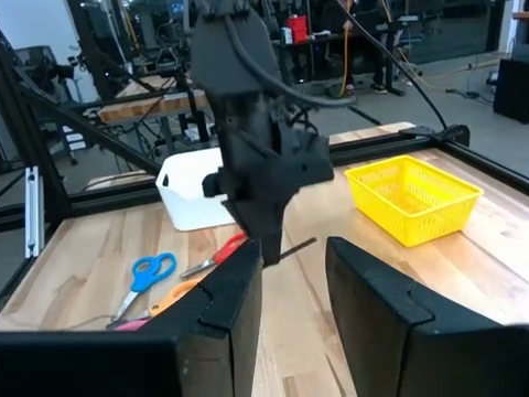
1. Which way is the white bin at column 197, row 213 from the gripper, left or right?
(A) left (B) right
A
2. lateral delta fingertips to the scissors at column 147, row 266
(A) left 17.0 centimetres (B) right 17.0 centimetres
A
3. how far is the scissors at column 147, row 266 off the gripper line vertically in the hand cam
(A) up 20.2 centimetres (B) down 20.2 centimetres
B
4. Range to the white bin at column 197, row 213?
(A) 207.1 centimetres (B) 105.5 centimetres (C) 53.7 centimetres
C
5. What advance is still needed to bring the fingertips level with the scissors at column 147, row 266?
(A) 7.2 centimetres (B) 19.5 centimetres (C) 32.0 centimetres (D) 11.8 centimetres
C
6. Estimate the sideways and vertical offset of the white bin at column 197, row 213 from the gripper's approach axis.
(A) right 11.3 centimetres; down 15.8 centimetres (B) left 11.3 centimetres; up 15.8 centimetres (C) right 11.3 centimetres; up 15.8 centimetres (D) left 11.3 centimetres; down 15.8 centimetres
D
